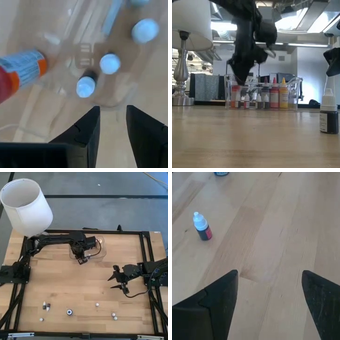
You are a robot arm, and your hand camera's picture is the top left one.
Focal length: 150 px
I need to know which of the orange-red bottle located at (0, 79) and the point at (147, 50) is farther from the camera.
the point at (147, 50)
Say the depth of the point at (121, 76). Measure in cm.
about 18.7 cm
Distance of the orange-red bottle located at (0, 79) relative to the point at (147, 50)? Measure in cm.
about 15.3 cm
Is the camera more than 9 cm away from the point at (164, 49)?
yes
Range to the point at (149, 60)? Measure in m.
about 0.176 m
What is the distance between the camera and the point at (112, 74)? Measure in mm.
about 188 mm
